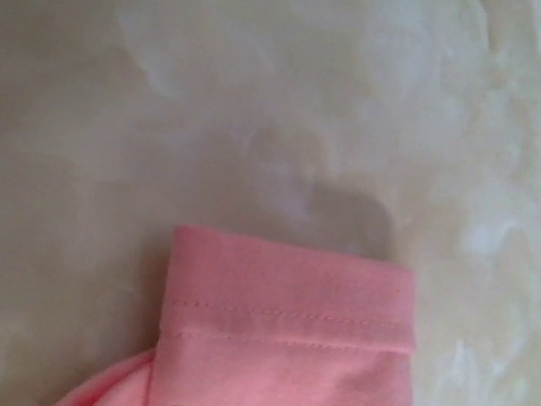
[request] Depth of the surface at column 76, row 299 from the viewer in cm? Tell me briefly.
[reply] That's 10.9 centimeters.
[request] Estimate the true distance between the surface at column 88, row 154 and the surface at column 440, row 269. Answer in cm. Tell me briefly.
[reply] 11.3 centimeters or so.
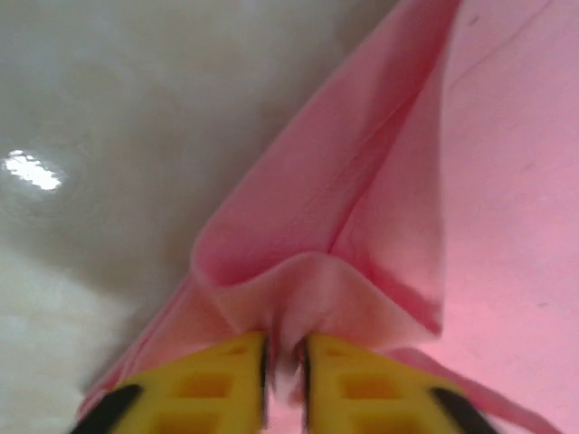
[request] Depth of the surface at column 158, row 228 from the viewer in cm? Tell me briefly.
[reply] That's 8.8 centimeters.
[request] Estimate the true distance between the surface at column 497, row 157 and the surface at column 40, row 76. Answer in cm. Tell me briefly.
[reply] 10.8 centimeters or so.
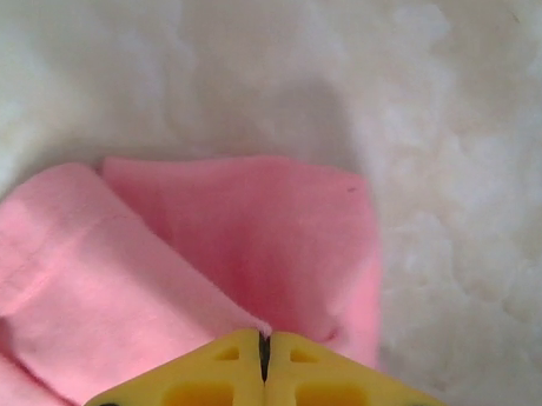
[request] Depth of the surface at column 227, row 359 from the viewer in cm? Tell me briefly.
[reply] That's 8.2 centimeters.
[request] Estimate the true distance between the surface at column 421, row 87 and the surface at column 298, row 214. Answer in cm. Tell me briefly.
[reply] 6.4 centimeters or so.
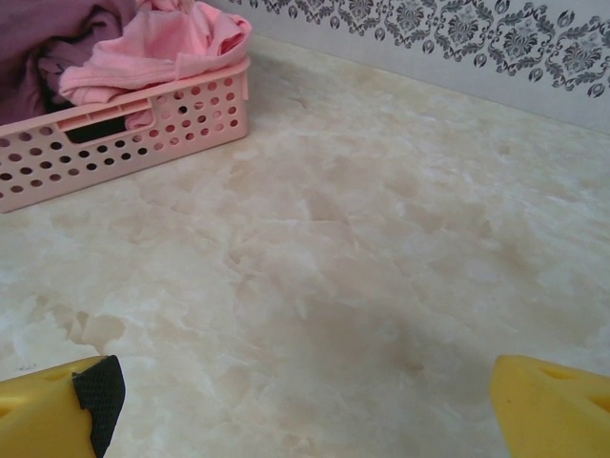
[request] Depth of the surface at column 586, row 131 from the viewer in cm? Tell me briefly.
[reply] That's 40.6 centimeters.
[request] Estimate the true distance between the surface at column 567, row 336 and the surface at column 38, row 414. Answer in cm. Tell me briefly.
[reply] 30.9 centimeters or so.
